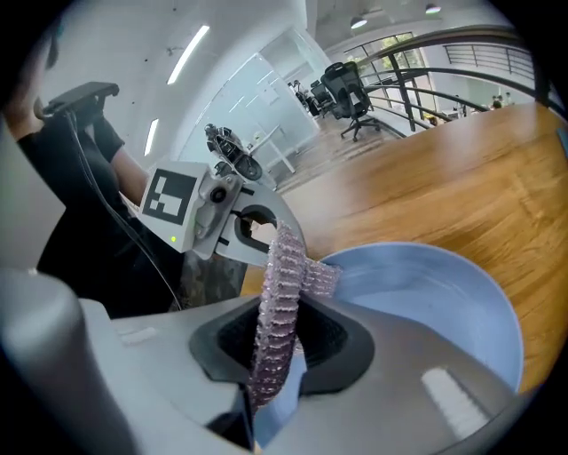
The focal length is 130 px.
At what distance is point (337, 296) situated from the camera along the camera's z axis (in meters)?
0.130

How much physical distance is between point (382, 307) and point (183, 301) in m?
0.339

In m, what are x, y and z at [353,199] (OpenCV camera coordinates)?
(0.111, -0.046, 0.197)

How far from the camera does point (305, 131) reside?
8.796ft

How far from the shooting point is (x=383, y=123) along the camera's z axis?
4.064 feet

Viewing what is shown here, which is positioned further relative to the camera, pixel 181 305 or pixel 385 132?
pixel 385 132

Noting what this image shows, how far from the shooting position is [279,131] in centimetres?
269.6

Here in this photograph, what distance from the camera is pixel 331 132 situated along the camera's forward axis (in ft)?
7.549

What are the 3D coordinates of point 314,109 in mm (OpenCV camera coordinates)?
(911, -3568, 3202)

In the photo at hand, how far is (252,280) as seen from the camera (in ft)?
0.804

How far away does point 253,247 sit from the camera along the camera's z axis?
0.484ft

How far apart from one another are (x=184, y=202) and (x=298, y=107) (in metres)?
3.435

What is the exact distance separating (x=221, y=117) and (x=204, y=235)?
3.744 meters

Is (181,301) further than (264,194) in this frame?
Yes

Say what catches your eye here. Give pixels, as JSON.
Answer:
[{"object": "plate", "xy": [426, 301]}, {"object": "scrubber", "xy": [278, 311]}]

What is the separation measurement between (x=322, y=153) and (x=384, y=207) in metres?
2.335

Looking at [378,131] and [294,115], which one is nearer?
[378,131]

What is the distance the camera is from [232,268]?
1.130 ft
